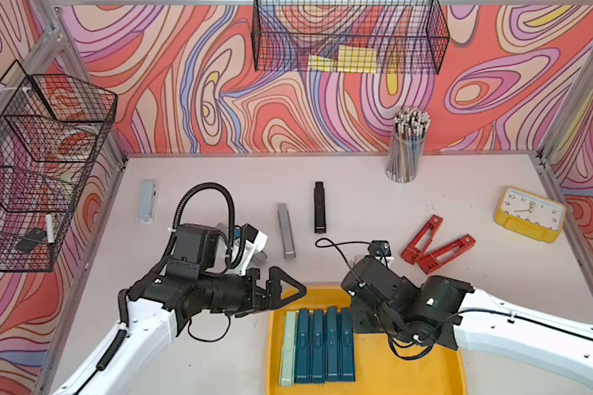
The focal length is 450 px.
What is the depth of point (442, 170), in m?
1.211
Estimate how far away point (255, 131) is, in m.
1.212
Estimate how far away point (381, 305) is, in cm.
60.7
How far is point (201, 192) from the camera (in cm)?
66.3
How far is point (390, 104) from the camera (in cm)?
115.9
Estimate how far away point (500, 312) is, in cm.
51.7
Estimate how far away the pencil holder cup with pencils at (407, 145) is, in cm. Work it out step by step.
Edges: (399, 184), (415, 106)
Actual span ~ 20.8 cm
Span in the image = sqrt((415 - 399)**2 + (184 - 106)**2) = 80 px
Distance from the camera = focal length * actual span / span in the image = 450 * 20.8 / 80 = 117.0 cm
